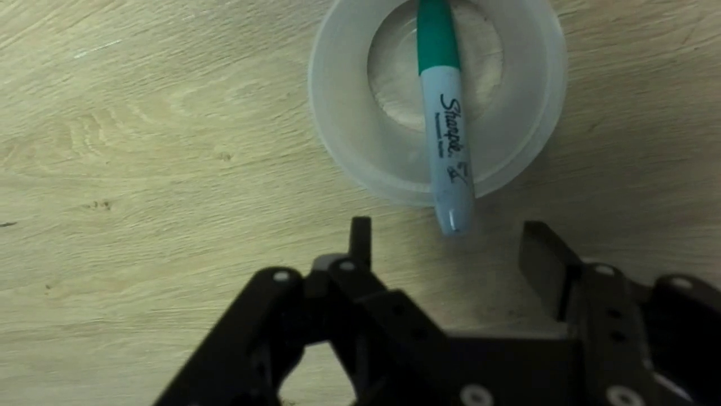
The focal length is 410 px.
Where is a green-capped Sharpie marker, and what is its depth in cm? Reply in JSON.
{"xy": [439, 62], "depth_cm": 22.6}
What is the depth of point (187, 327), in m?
0.401
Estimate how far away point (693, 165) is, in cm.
26.1
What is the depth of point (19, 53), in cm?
30.3
